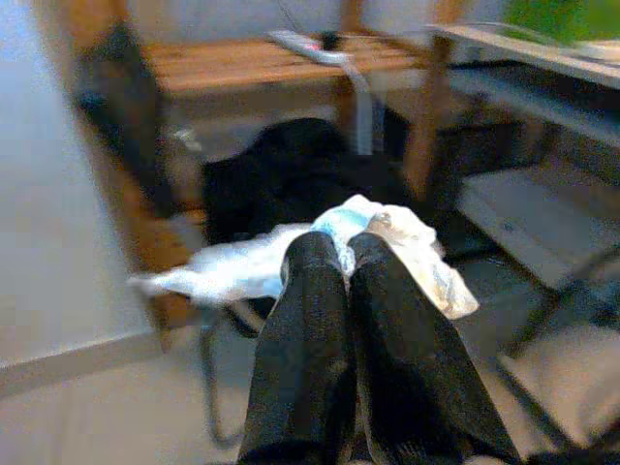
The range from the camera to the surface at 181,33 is 96 cm.
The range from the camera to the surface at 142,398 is 84 cm.
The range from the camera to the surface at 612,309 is 92 cm.
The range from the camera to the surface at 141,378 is 87 cm.
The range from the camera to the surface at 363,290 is 7 cm.
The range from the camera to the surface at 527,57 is 55 cm.
